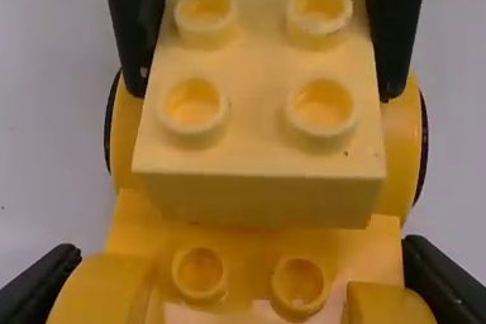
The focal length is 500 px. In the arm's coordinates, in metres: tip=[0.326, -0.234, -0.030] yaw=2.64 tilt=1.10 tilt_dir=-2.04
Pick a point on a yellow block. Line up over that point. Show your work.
Yellow block: pixel (258, 136)
Where the gripper would land: (237, 268)
Offset right in the picture ≈ 0.005 m
Offset up in the picture ≈ 0.007 m
Picture right, in the arm's axes = (cos(yaw), sin(yaw)) = (cos(2.64), sin(2.64)) = (-0.877, 0.481)
Picture up, in the arm's axes = (-sin(yaw), cos(yaw)) = (-0.481, -0.877)
Move = offset right × picture right + offset up × picture up = 0.005 × (-0.877, 0.481) + 0.007 × (-0.481, -0.877) = (-0.008, -0.004) m
Target = tip + move = (0.326, -0.234) + (-0.008, -0.004) = (0.318, -0.238) m
Distance to move = √((-0.008)² + (-0.004)²) = 0.009 m
Lined up before the move (within 0.02 m)? 0.009 < 0.02, so yes
